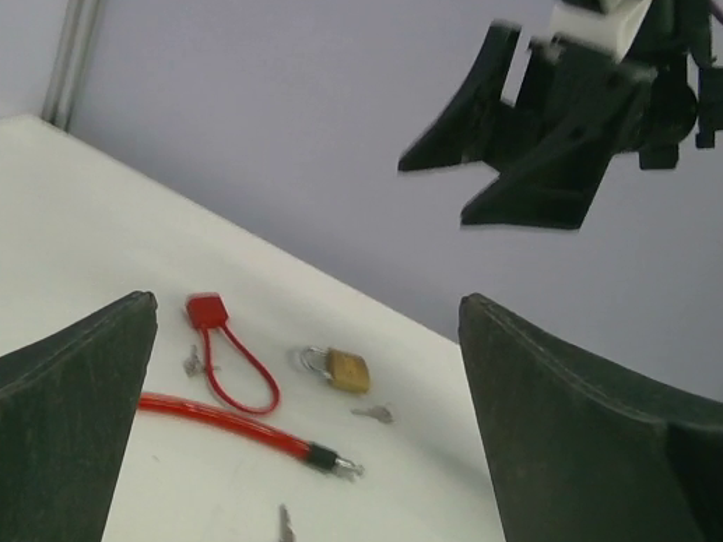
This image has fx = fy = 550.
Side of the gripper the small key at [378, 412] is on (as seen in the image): right
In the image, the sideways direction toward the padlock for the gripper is right.
